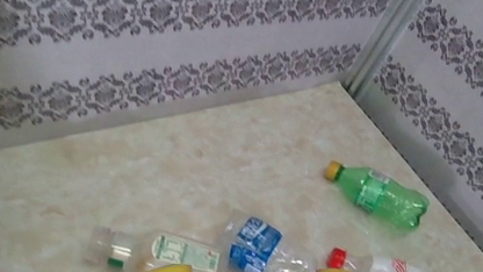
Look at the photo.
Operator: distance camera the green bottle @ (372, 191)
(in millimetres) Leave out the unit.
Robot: 690
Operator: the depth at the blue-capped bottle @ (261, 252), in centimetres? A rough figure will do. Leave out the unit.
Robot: 55
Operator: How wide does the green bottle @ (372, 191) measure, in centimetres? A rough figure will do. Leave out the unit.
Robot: 6
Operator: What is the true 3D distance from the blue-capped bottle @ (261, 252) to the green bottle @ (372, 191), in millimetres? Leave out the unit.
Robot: 226
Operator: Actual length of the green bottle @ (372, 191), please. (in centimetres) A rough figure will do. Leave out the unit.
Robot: 16
